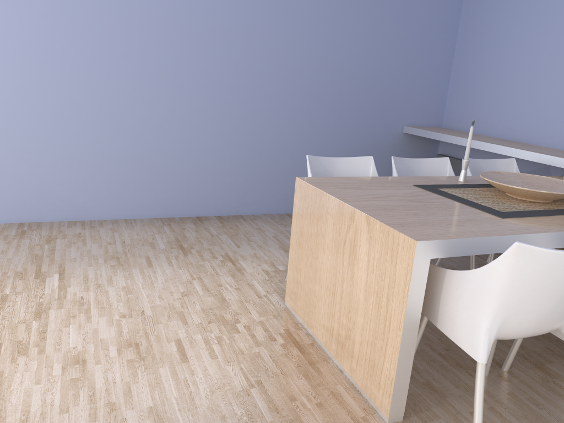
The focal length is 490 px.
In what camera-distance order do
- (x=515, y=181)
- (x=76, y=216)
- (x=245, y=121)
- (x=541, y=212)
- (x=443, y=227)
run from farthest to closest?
(x=245, y=121)
(x=76, y=216)
(x=515, y=181)
(x=541, y=212)
(x=443, y=227)

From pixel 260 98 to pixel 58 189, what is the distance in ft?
5.70

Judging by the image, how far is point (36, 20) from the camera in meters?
3.34

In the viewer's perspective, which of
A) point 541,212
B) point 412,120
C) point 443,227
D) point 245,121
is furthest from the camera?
point 412,120

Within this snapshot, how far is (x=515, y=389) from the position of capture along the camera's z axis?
209 centimetres

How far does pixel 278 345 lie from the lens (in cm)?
228

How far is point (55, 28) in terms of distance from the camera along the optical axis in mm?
3394

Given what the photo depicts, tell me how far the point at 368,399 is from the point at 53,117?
2.94 meters

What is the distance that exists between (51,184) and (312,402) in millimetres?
2725

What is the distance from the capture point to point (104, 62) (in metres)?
3.57

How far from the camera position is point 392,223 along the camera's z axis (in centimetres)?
181

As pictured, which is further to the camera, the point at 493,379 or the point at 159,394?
the point at 493,379

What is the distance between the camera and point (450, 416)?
1.89 meters

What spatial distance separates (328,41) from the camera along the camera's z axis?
4173mm

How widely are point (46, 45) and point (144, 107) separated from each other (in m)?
0.77

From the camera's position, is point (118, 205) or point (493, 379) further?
point (118, 205)

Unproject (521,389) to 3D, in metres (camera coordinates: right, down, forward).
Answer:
(1.03, 0.76, 2.10)

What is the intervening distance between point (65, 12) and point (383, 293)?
9.76 feet

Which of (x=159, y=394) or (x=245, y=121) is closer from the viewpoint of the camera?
(x=159, y=394)

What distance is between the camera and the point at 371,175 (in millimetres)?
2923

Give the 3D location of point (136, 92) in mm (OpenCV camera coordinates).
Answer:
(-1106, -901, 3708)

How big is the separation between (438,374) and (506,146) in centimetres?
210

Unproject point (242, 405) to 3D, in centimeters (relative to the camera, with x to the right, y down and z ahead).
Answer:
(-15, 73, 185)
